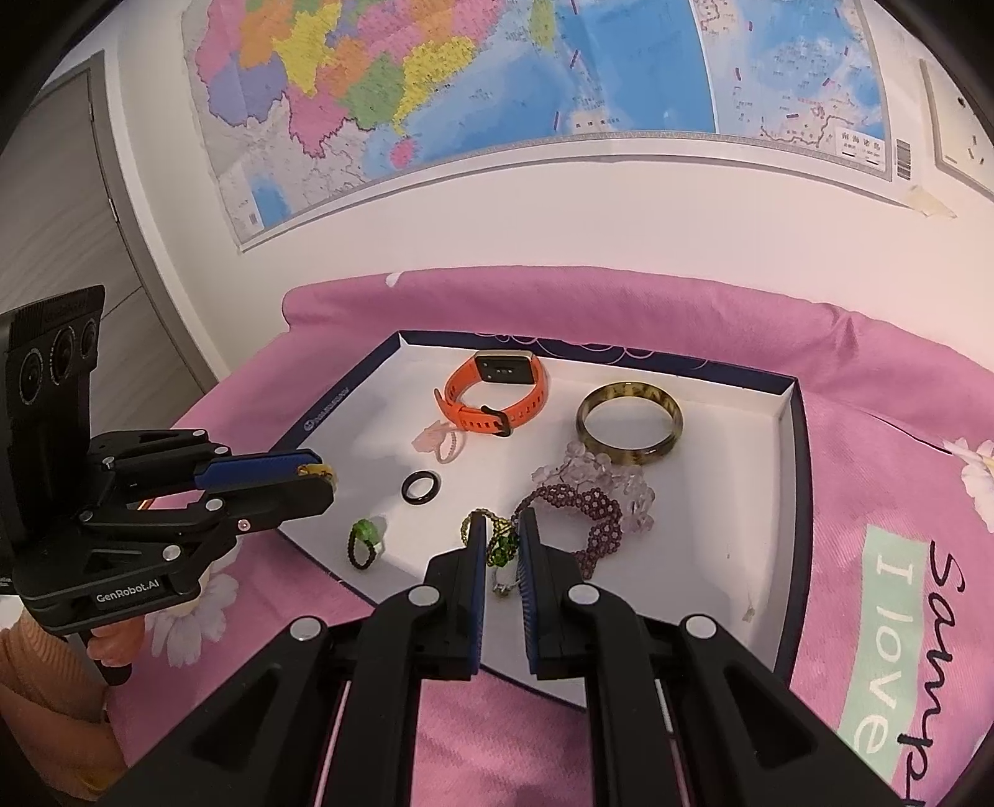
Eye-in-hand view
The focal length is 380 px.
**Question:** Is the part of the white tray at (726, 550) lost if only the left half of the frame is kept?
**Answer:** Yes.

**Question:** Which border of the image, left or right, is farther from the white tray at (726, 550)?
**Answer:** Left.

